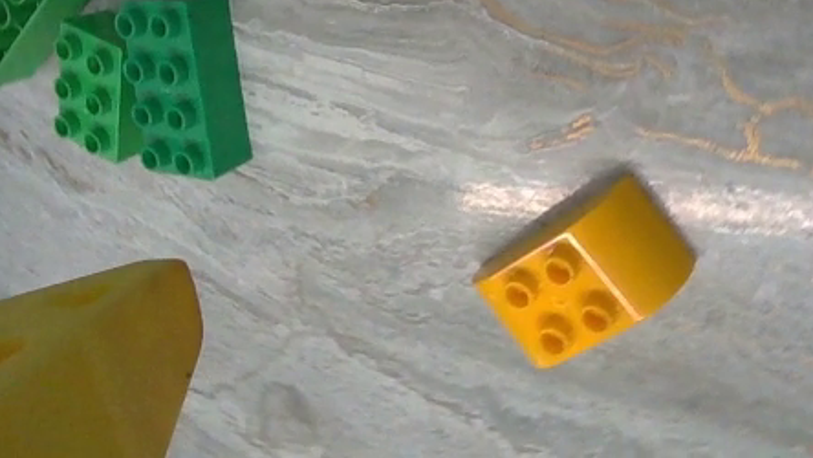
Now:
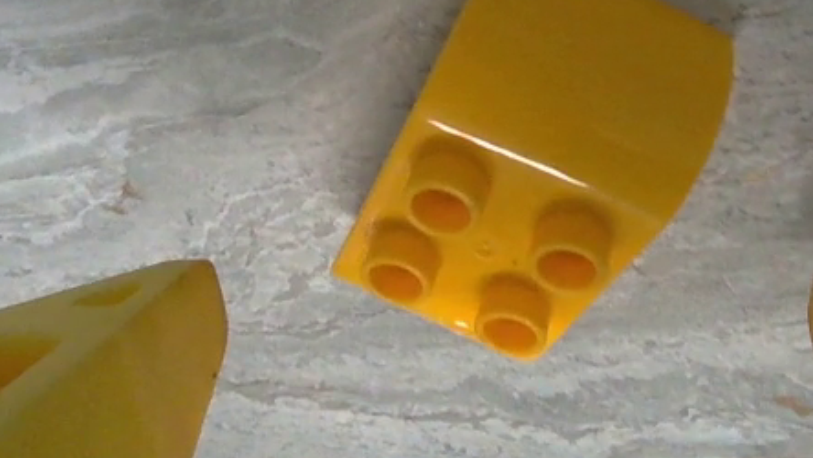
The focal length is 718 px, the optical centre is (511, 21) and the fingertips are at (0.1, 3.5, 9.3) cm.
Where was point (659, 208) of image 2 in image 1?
[641, 312]
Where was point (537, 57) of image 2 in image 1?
[619, 231]
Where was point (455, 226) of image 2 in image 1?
[560, 282]
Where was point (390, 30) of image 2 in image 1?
[556, 191]
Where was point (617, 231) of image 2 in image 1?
[621, 315]
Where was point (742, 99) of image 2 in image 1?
[690, 288]
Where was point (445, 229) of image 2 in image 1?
[555, 282]
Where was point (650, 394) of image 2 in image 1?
[577, 437]
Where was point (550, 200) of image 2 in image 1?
[598, 289]
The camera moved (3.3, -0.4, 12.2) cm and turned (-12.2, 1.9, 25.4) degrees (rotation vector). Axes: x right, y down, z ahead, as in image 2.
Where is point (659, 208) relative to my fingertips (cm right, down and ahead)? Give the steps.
Match in image 1: (641, 312)
Lens distortion: small
Without the rotation = (641, 312) rotated by (12.2, -1.9, -25.4) degrees = (685, 77)
Parallax in y = 77 − 208 = -131 px
Pixels from centre = 77 − 21 = 56 px
Depth = (focal length × move down − pixels from centre × move ahead) ÷ parallax = (718 × (-0.4) − 56 × 12.2) ÷ (-131) = (-287.2 − 683.2) ÷ (-131) = -970.4 ÷ (-131) = 7.4 cm
Right of the camera = (x − centre x) × depth ÷ focal length = (659 − 511) × 7.4 ÷ 718 = 1.5 cm
Down from the camera = (y − centre y) × depth ÷ focal length = (208 − 21) × 7.4 ÷ 718 = 1.9 cm
Offset = (right, down, depth) − fingertips = (1.5, 1.9, 7.4) − (0.1, 3.5, 9.3) = (1.4, -1.6, -1.9) cm
If I closed now, would that point be between the fingertips? no
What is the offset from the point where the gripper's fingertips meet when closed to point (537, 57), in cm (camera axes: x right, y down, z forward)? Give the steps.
Match in image 1: (619, 231)
Lens distortion: small
Without the rotation = (619, 231) rotated by (12.2, -1.9, -25.4) degrees = (636, 18)
Parallax in x = 636 − 537 = 99 px
Pixels from centre = 636 − 511 = 125 px
Depth = (focal length × move right − pixels from centre × move ahead) ÷ parallax = (718 × 3.3 − 125 × 12.2) ÷ 99 = (2369.4 − 1525) ÷ 99 = 844.4 ÷ 99 = 8.5 cm
Right of the camera = (x − centre x) × depth ÷ focal length = (537 − 511) × 8.5 ÷ 718 = 0.3 cm
Down from the camera = (y − centre y) × depth ÷ focal length = (57 − 21) × 8.5 ÷ 718 = 0.4 cm
Offset = (right, down, depth) − fingertips = (0.3, 0.4, 8.5) − (0.1, 3.5, 9.3) = (0.2, -3.1, -0.8) cm
If I closed now, would that point be between the fingertips? no
